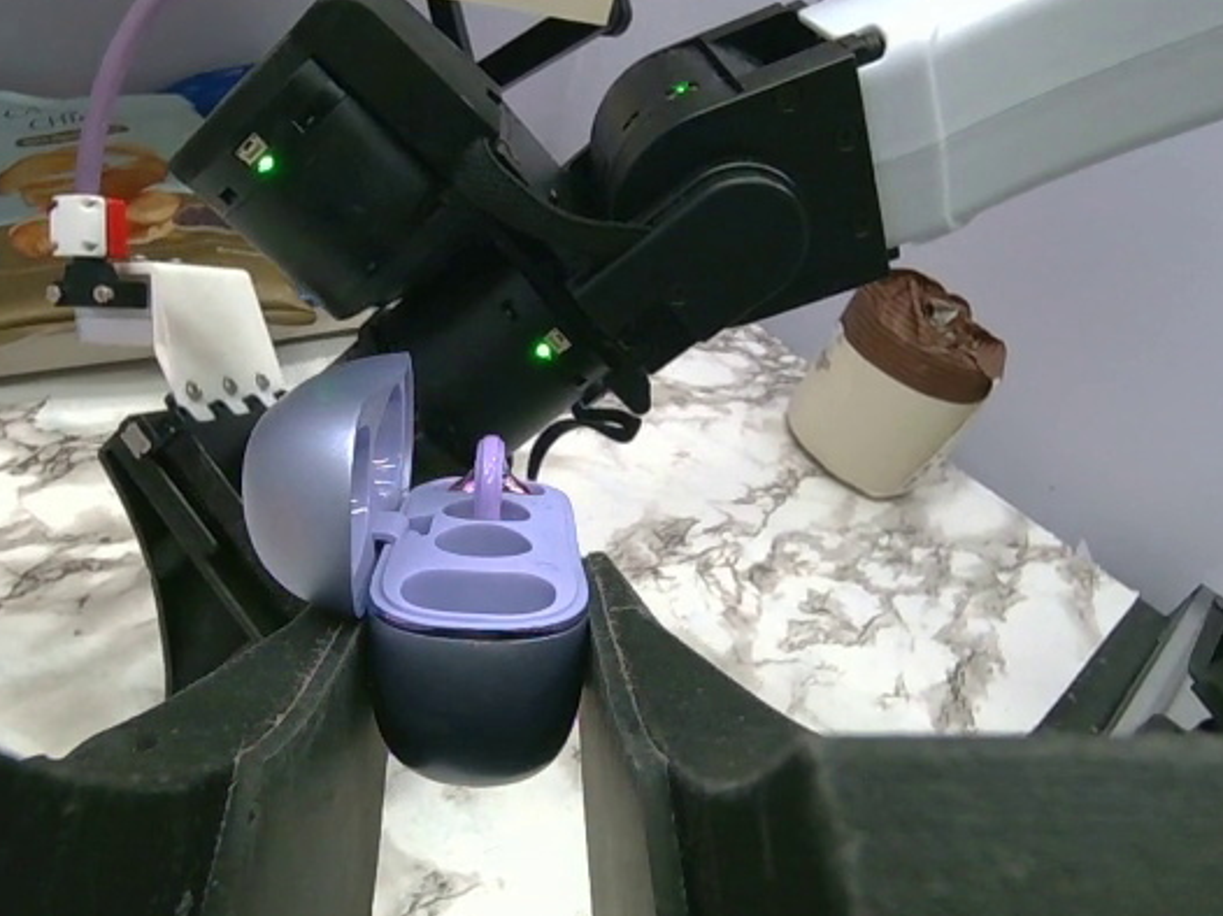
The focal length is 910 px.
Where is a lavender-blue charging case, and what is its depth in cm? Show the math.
Pixel: (470, 605)
Edge pixels: (311, 379), (561, 745)
Size in the image = √((561 − 311)² + (745 − 379)²) = 443 px
True size ≈ 5.5 cm
Depth = focal length × true size / size in the image = 910 × 5.5 / 443 = 11.3 cm
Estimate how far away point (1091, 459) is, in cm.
70.2
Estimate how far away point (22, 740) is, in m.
0.314
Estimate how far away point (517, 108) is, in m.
0.960
